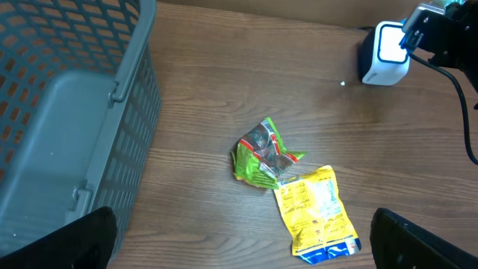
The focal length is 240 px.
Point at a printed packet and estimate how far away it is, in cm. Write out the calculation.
Location: (317, 223)
Endpoints: (288, 228), (343, 208)
Span in pixels = sqrt((343 - 288)**2 + (228 - 208)**2) = 59 px
Actual span ~ 12.3 cm
Distance = focal length * actual span / span in pixels = 240 * 12.3 / 59 = 50.0 cm
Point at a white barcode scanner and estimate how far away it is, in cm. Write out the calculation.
Location: (384, 60)
Endpoints: (384, 22), (384, 85)
Span in pixels = 85 - 22 = 63 px
Actual span ~ 14.3 cm
Distance = focal length * actual span / span in pixels = 240 * 14.3 / 63 = 54.5 cm
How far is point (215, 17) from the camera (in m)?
0.614
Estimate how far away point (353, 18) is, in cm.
61.4
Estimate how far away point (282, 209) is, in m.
0.487
